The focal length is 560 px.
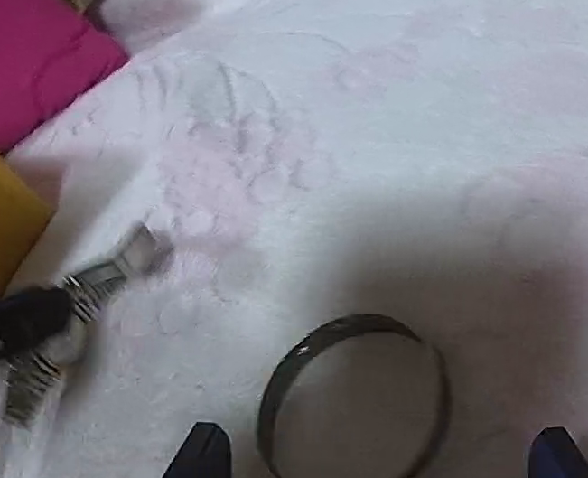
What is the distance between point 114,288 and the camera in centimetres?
22.6

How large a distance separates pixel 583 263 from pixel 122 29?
53.7 cm

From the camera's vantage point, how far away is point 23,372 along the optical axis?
0.197 metres

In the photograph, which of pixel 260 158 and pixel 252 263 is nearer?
pixel 252 263

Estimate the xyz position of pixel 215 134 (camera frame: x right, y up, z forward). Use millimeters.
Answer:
(-39, 51, 268)

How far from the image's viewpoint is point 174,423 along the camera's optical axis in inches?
6.97

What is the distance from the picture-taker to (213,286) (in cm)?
20.7

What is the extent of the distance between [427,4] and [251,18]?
0.158 m

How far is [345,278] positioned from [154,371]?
7.8 centimetres

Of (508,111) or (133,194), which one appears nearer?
(508,111)

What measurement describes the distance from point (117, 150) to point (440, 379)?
0.791ft

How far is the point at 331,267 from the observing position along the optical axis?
7.33 inches

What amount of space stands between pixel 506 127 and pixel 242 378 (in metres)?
0.127

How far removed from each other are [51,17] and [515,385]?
0.494 meters

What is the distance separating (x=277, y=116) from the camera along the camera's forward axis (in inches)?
10.25

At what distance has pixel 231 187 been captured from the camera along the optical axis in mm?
237

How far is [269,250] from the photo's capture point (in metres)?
0.205

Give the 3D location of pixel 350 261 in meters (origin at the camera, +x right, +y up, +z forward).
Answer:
(0.019, -0.008, 0.184)

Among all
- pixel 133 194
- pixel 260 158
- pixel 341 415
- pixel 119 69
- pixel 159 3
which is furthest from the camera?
pixel 159 3

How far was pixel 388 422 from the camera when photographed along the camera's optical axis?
0.471ft

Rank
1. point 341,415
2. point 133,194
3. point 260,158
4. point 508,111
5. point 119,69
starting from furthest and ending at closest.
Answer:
point 119,69 → point 133,194 → point 260,158 → point 508,111 → point 341,415

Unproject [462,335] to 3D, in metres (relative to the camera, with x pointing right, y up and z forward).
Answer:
(0.047, -0.027, 0.148)

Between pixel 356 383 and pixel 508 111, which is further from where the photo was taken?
pixel 508 111
